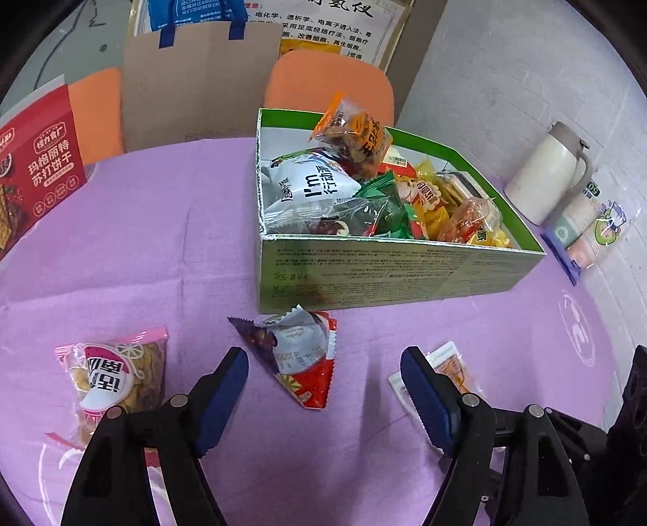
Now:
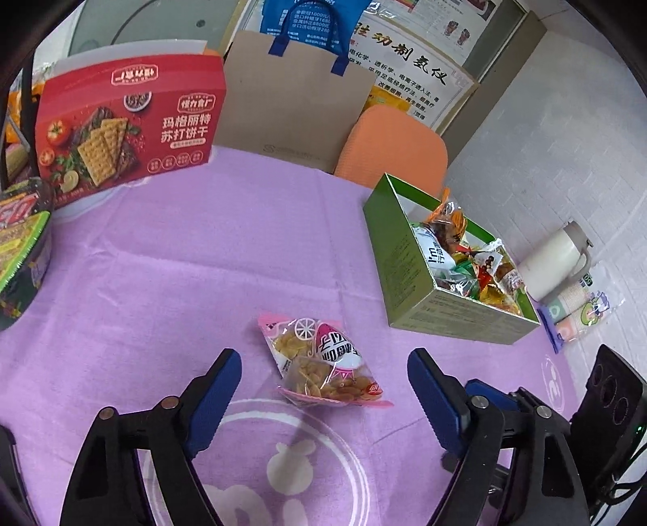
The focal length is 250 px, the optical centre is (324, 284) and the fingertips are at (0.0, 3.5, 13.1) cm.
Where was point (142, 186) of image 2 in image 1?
[33, 232]
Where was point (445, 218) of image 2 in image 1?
[340, 129]
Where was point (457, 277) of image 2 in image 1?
[349, 205]
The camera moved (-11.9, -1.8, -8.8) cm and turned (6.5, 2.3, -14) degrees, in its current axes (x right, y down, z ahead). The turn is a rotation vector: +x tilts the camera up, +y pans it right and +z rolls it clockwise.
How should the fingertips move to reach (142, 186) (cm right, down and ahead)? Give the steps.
In image 1: (33, 232)
Lens distortion: too large to triangulate
Depth by eye ≈ 21.1 cm
Right of the camera ≈ -20.8 cm
Down from the camera ≈ -11.2 cm
From the fingertips = (right, down, depth) − fingertips = (-20.8, -11.2, 21.1) − (0.0, 3.5, 13.1) = (-20.8, -14.7, 8.0) cm
Between the fingers? no
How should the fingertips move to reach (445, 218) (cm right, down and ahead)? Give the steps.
In image 1: (340, 129)
Lens distortion: too large to triangulate
Depth by eye ≈ 27.7 cm
Right of the camera ≈ 15.1 cm
Down from the camera ≈ -8.3 cm
From the fingertips = (right, down, depth) − fingertips = (15.1, -8.3, 27.7) − (0.0, 3.5, 13.1) = (15.1, -11.8, 14.6) cm
Between the fingers? no
